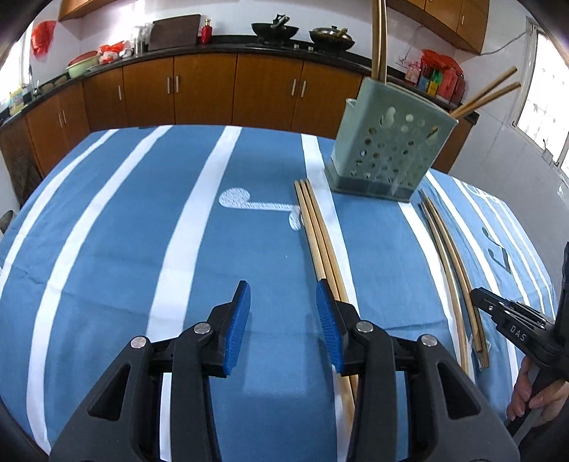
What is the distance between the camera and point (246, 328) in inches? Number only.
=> 5
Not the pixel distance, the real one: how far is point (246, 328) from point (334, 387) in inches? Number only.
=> 3
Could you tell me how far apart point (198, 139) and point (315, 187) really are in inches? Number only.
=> 8
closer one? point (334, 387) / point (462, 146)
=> point (334, 387)
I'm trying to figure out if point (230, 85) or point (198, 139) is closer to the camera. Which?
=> point (198, 139)
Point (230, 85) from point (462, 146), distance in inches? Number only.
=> 76
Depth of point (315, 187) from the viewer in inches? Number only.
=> 10
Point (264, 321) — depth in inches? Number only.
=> 6
